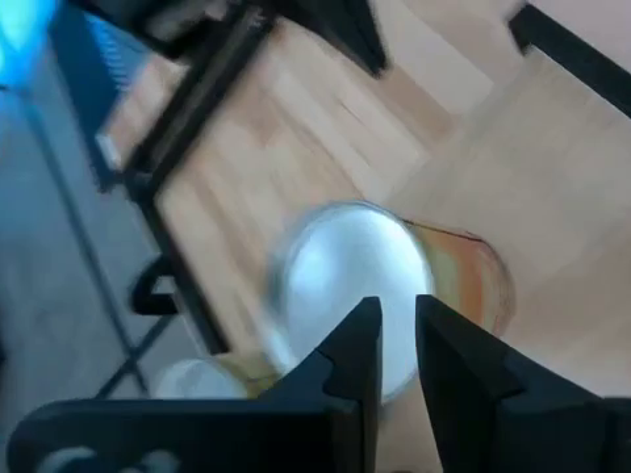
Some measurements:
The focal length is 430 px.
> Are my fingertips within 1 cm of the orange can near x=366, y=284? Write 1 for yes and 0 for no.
0
